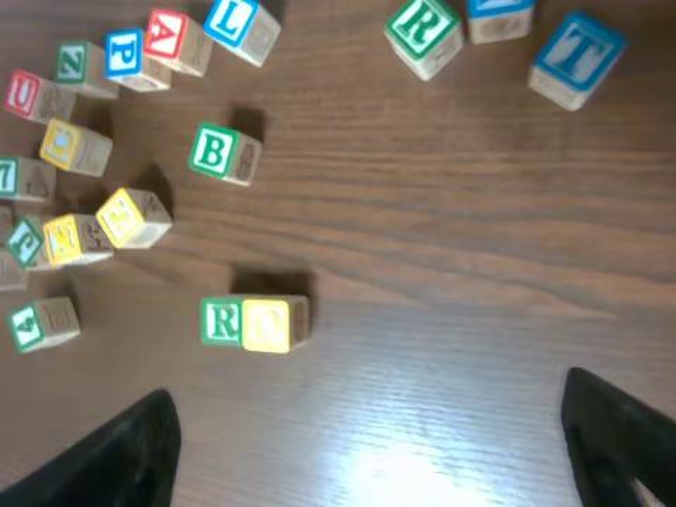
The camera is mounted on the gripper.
Depth estimate for point (462, 454), please.
(A) 26.2 cm (B) 92.9 cm (C) 49.3 cm (D) 175.0 cm
=> A
Guess how far point (652, 120) is from the lens.
(A) 11.0 cm (B) 22.8 cm (C) 2.6 cm (D) 5.3 cm
=> B
What distance is point (95, 293) from the camera at?
(A) 18.3 cm (B) 35.5 cm (C) 68.9 cm
=> B
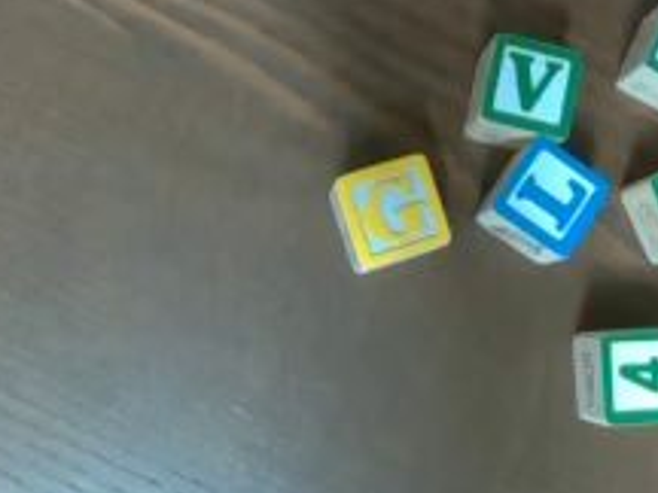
Depth estimate for point (610, 47), please.
(A) 35.1 cm (B) 65.8 cm
=> A
Guess how far point (348, 470) is from the lens.
(A) 33.4 cm (B) 60.6 cm
=> A
What distance is point (159, 330) from the camera at?
(A) 15.2 cm (B) 33.5 cm
=> B
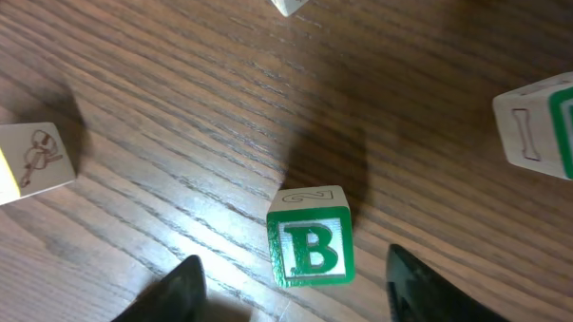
Depth estimate for point (566, 177), please.
(A) 4.1 cm (B) 10.0 cm (C) 2.6 cm (D) 6.4 cm
=> B
Guess how far point (84, 246) is from the lens.
(A) 9.7 cm (B) 15.5 cm (C) 6.0 cm
=> B
What distance is point (494, 151) from the camera at?
(A) 1.3 cm (B) 6.1 cm (C) 13.0 cm (D) 2.8 cm
=> C
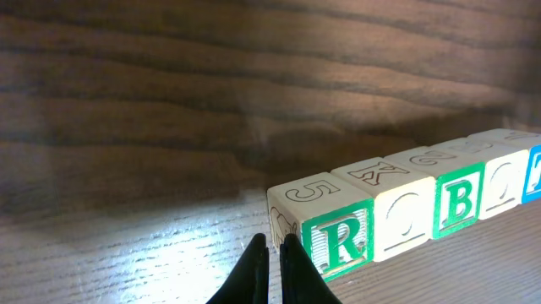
Depth estimate for point (334, 149), please.
(A) 12.2 cm (B) 6.5 cm (C) 23.0 cm (D) 43.3 cm
=> A
Guess how far point (158, 202) is from the lens.
(A) 18.2 cm (B) 2.9 cm (C) 9.9 cm (D) 5.4 cm
=> C
What distance is point (35, 268) from the camera at?
(A) 8.9 cm (B) 22.2 cm (C) 14.1 cm (D) 35.0 cm
=> A
